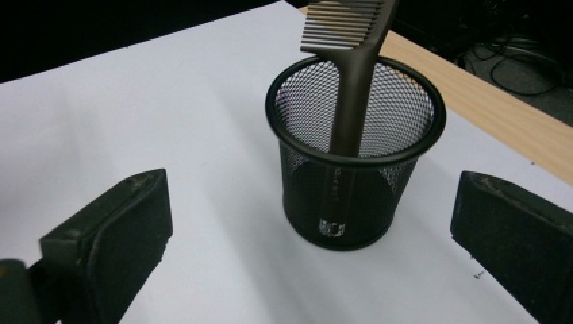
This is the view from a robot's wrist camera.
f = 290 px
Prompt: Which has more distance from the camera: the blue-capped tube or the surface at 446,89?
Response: I can't answer that: there isn't a blue-capped tube in the photo.

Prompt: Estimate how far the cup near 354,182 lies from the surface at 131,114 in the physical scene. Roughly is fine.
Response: 262 millimetres.

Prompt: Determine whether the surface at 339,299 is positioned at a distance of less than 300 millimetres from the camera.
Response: Yes.

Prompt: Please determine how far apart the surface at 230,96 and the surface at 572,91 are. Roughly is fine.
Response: 1550 millimetres.

